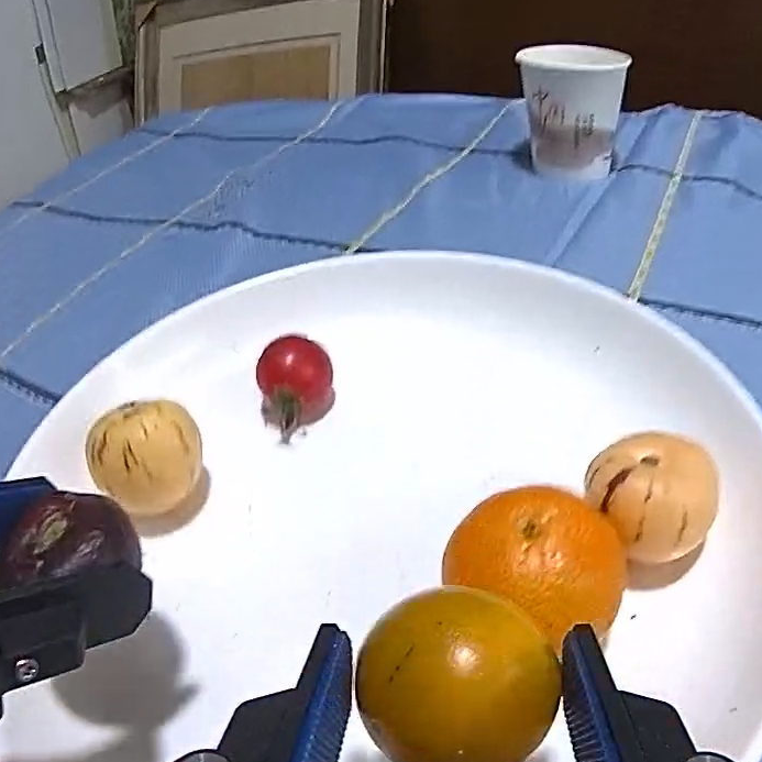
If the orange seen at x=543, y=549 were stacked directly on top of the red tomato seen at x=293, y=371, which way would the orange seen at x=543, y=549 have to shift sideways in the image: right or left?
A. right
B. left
B
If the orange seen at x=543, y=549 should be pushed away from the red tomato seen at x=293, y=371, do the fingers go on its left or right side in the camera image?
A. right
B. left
B
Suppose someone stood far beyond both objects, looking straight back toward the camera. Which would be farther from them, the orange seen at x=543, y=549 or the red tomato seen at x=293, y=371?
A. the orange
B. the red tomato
A
